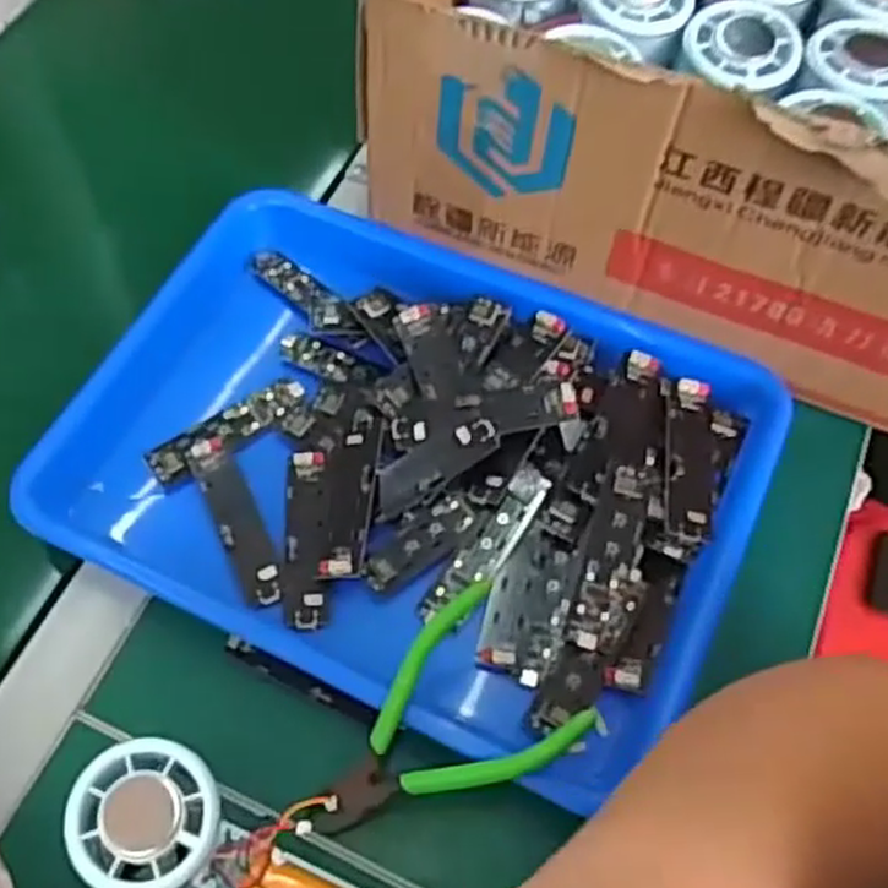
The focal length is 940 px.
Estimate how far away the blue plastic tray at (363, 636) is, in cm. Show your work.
Endpoints: (116, 342), (713, 642)
True size: about 34.1 cm
Size in pixels = sqrt((713 - 116)^2 + (642 - 342)^2) = 668 px
Distance = focal length * true size / size in pixels = 940 * 34.1 / 668 = 48.0 cm
